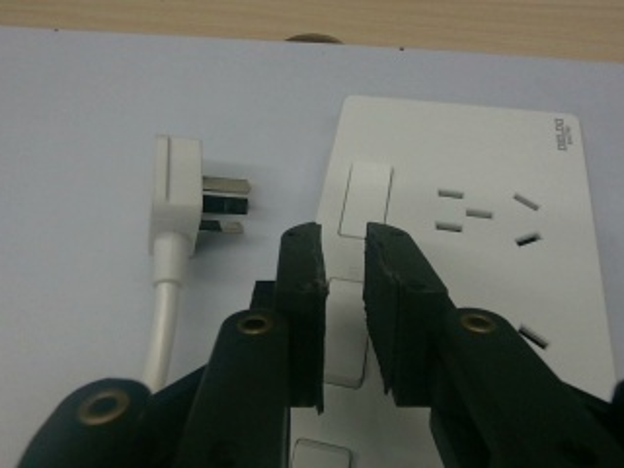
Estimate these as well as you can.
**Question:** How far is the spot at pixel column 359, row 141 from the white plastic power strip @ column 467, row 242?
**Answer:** Just about 5.3cm.

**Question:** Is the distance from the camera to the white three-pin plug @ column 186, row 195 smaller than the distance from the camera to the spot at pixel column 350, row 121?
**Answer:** yep

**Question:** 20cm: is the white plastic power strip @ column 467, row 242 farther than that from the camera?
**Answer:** nope

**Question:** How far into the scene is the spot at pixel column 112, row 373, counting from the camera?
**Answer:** Roughly 14.2cm from the viewpoint.

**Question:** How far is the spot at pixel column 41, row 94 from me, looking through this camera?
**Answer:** 22.0cm from the camera.

